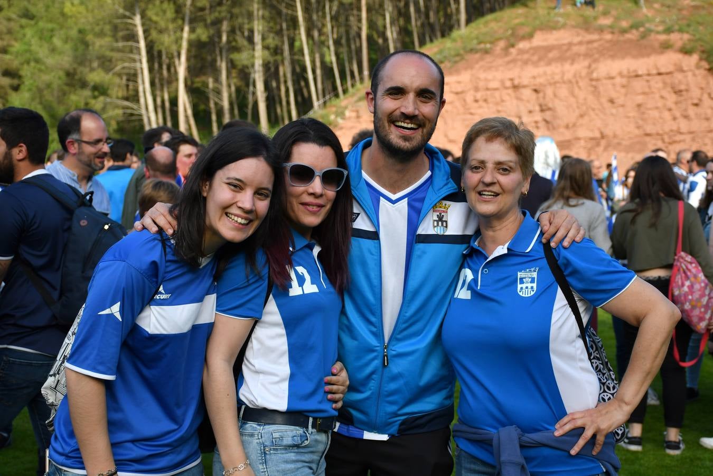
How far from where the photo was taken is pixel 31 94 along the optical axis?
4278 centimetres

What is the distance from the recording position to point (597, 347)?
3010mm

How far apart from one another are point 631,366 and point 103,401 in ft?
7.12

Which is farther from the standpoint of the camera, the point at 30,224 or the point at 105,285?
the point at 30,224

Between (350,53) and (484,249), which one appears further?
(350,53)

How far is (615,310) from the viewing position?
2891 mm

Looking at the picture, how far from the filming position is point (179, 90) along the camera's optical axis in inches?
1521

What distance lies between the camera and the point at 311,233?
125 inches

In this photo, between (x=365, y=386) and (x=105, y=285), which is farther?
(x=365, y=386)

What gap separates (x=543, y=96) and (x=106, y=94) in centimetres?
2792

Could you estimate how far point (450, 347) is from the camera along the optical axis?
10.1 feet

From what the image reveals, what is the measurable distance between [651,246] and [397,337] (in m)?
4.19

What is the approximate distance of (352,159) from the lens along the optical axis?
3516 millimetres

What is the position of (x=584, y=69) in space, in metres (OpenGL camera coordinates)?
(10.57, 7.83, -31.08)

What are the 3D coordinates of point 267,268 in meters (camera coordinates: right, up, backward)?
(-0.38, -0.13, -2.83)

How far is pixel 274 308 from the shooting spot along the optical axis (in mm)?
2826

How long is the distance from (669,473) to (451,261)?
400cm

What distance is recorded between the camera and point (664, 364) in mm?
6215

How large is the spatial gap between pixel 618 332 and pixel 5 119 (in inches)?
239

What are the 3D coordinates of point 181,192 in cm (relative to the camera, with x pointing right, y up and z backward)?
(-70, 18, -270)

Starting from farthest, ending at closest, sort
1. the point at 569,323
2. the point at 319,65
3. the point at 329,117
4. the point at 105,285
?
the point at 319,65
the point at 329,117
the point at 569,323
the point at 105,285

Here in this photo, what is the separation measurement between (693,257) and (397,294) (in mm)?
4306

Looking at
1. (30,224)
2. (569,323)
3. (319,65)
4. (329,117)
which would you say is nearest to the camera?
(569,323)
